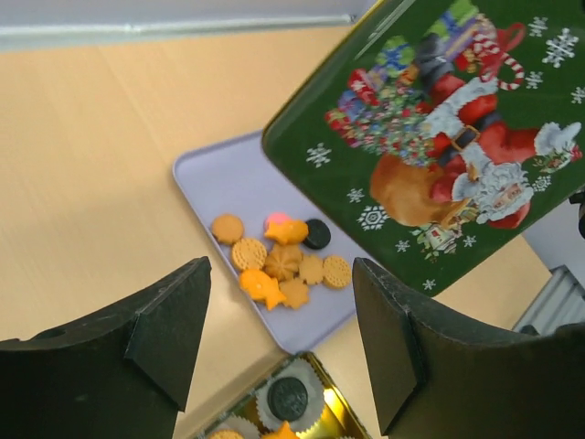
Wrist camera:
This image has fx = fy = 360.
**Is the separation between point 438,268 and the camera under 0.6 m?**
Yes.

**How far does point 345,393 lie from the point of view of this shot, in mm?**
437 mm.

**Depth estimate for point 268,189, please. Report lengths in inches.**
21 in.

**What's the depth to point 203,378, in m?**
0.38 m.

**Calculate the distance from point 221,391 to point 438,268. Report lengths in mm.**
272 mm.

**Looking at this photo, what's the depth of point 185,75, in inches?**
22 in.

